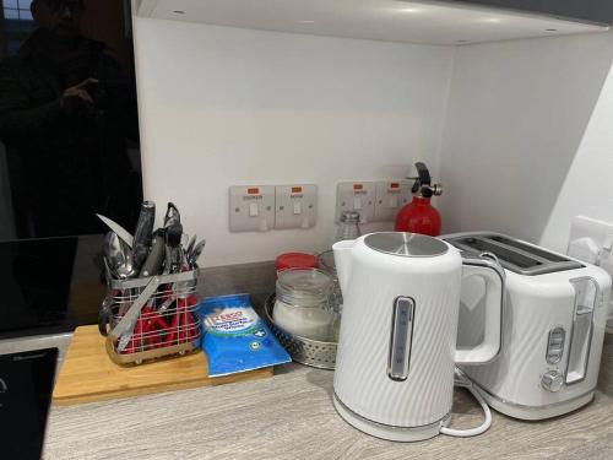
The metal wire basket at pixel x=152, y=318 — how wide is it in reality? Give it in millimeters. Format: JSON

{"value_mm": 133}

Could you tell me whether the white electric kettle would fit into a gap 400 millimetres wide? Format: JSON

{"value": true}

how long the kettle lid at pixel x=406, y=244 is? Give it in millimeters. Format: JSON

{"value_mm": 100}

